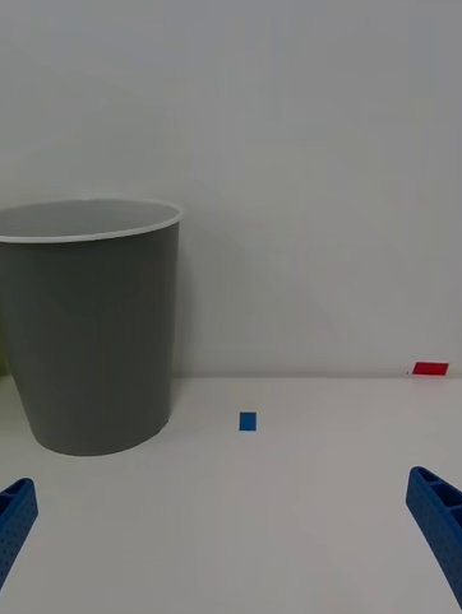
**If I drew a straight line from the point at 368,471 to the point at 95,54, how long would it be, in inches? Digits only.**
19.9

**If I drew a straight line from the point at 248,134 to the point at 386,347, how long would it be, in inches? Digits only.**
12.3

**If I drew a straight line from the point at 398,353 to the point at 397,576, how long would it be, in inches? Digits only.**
13.1

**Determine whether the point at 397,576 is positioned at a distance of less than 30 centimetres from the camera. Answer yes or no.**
No

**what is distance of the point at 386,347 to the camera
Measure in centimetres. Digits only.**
65.0

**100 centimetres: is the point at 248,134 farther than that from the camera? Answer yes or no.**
No

